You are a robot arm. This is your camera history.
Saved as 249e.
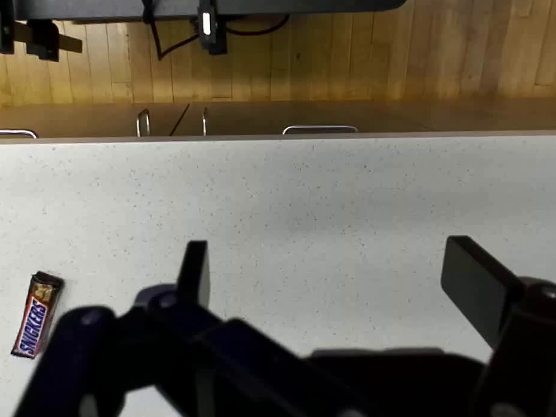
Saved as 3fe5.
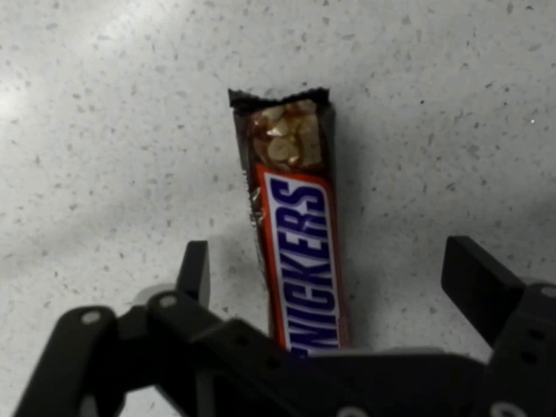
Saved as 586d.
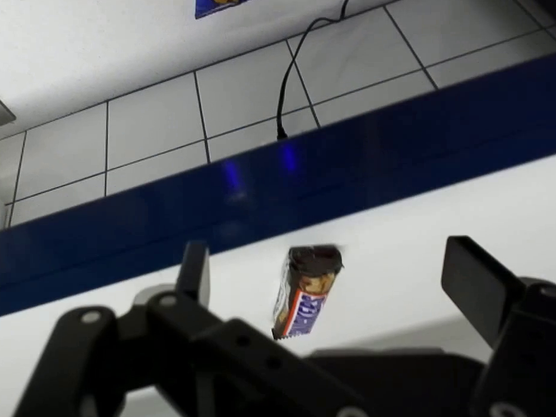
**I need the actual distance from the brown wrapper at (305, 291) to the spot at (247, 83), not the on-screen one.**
~65.8 cm

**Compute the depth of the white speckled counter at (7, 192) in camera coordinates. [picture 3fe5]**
~16.2 cm

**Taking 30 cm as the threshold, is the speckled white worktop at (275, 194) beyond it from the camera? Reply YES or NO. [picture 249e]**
YES

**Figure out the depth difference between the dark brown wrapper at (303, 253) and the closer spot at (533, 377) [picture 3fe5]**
~7.1 cm

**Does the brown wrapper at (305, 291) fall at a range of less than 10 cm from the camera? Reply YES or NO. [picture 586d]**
NO

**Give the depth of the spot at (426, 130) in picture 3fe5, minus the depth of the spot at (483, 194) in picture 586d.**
-10.7 cm

